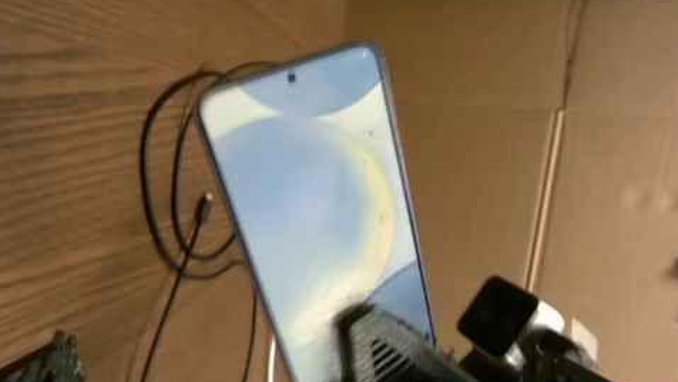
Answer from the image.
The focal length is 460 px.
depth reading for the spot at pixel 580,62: 88.9 cm
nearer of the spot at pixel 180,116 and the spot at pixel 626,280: The spot at pixel 180,116
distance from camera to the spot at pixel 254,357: 61.5 cm
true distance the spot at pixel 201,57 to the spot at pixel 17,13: 18.6 cm
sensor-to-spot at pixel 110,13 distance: 27.8 cm
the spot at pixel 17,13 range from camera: 21.5 cm
